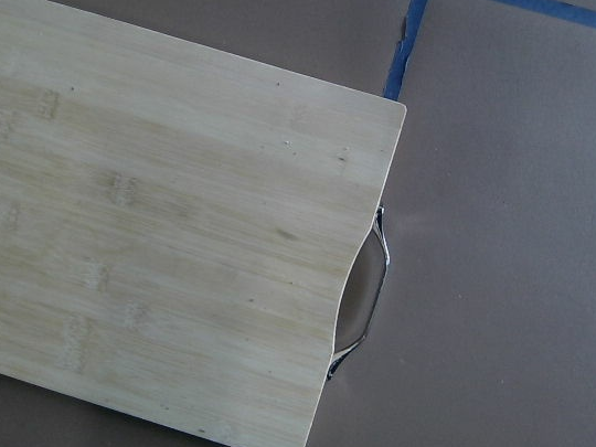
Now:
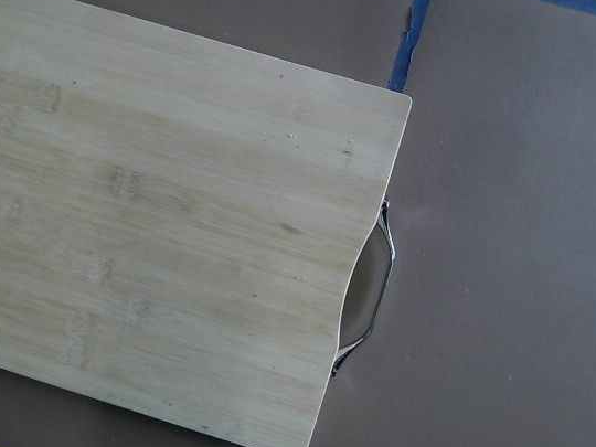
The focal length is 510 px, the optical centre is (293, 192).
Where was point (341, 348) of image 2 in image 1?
[336, 352]
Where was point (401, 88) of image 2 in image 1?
[396, 96]
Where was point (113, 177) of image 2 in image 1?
[111, 183]
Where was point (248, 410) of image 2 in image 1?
[245, 413]
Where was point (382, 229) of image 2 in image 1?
[377, 234]
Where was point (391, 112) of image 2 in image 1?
[386, 119]
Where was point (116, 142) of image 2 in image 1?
[114, 149]
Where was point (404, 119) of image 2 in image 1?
[399, 127]
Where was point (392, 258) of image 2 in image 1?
[386, 264]
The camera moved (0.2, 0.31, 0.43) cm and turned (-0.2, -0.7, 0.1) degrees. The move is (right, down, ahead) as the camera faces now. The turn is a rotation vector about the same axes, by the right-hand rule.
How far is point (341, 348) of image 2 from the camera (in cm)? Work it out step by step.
Same point in image 1: (336, 352)
Lens distortion: small
Without the rotation = (336, 352) rotated by (0.2, 0.7, -0.1) degrees = (343, 350)
Disparity in x = 343 - 341 = 2 px, too small to triangulate
Depth ~ 32.9 cm
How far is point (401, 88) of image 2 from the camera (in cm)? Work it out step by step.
Same point in image 1: (396, 96)
Lens distortion: small
Without the rotation = (396, 96) rotated by (0.2, 0.7, -0.1) degrees = (402, 94)
Disparity in y = 94 - 88 = 6 px, too small to triangulate
Depth ~ 32.5 cm
